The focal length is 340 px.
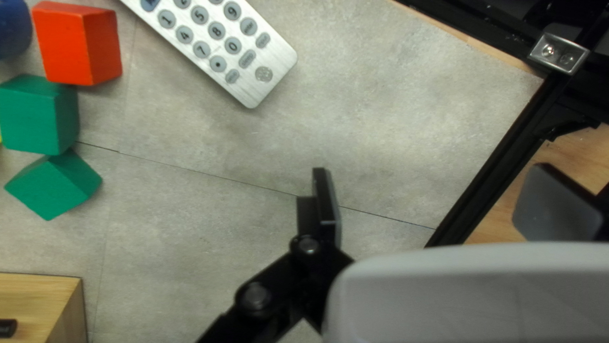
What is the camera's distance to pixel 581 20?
23.6 centimetres

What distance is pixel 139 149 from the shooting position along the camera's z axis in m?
0.256

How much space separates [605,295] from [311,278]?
0.066 meters

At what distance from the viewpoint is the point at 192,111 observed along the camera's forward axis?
0.246m

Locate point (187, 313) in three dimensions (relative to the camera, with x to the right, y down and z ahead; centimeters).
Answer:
(-12.1, 14.8, 36.1)

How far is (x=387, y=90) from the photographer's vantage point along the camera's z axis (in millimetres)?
254

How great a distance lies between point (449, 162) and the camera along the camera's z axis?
29.6 centimetres

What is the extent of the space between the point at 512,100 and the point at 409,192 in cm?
10.9

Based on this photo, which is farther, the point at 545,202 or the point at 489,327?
the point at 545,202

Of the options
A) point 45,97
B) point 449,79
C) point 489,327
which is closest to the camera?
point 489,327

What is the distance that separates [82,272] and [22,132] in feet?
0.528

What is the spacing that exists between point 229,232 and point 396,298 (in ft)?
0.834

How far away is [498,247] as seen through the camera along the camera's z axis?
0.082m

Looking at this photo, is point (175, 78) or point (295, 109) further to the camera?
point (295, 109)

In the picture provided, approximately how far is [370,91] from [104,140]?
19.9cm

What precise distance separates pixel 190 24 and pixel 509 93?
0.238 m

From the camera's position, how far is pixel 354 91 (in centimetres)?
25.2

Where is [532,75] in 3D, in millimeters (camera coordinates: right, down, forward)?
(175, -75, 259)

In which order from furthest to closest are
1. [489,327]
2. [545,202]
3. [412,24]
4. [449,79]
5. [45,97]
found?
[449,79] > [412,24] > [45,97] > [545,202] > [489,327]

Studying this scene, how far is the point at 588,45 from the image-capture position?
0.233 m

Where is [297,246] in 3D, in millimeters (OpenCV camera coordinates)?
(-1, 23, 110)

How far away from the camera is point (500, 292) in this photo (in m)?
0.071
